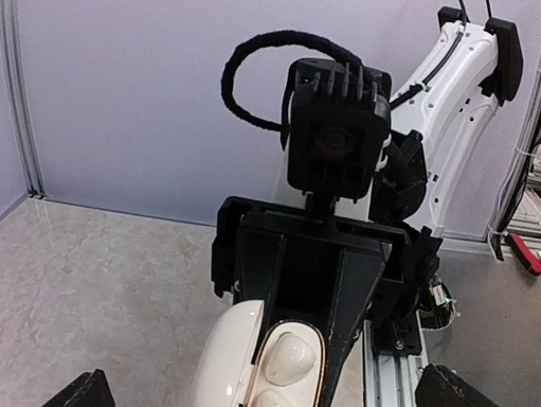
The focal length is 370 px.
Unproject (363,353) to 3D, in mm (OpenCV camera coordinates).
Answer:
(124, 197, 459)

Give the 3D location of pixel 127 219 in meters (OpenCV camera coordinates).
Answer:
(-0.270, 0.031, 0.674)

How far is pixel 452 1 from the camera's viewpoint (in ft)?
1.65

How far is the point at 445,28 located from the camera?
354 mm

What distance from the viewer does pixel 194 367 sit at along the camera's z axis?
42.1 centimetres

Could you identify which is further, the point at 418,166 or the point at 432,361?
the point at 432,361

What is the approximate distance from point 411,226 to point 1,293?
0.61m

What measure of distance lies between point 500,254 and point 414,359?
35.4cm

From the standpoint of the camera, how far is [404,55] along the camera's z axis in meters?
0.56

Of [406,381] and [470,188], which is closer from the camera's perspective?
[406,381]

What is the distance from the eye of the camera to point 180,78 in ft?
2.06

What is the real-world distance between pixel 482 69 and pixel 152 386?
51.3cm

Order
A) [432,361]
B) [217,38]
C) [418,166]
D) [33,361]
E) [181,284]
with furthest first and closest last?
[217,38] → [181,284] → [432,361] → [33,361] → [418,166]

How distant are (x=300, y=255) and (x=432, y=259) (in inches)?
12.98

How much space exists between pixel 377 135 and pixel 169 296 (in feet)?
1.51

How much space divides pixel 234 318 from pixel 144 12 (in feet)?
2.02

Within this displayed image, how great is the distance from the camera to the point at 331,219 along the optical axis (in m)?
0.19

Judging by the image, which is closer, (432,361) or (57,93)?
(432,361)

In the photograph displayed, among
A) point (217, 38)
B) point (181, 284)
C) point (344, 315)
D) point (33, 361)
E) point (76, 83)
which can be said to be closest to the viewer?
point (344, 315)

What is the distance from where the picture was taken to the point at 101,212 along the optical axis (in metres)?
0.69

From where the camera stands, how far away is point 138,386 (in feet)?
1.27

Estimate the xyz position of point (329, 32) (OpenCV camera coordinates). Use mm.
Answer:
(97, -276, 559)

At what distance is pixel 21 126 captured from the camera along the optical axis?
0.69 meters
